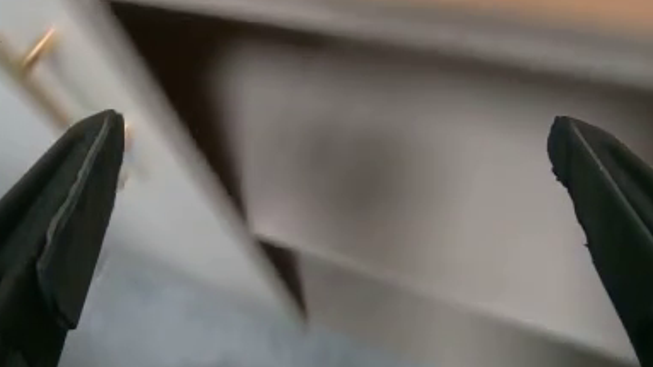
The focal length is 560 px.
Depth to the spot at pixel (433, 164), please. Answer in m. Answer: about 0.519 metres
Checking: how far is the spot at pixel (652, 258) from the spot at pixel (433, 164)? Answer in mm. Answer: about 434 millimetres
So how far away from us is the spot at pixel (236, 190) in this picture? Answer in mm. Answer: about 537 millimetres
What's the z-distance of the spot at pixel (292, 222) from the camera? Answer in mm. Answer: about 516 millimetres
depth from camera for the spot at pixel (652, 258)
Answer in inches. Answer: about 3.5 inches
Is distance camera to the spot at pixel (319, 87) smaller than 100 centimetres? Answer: yes
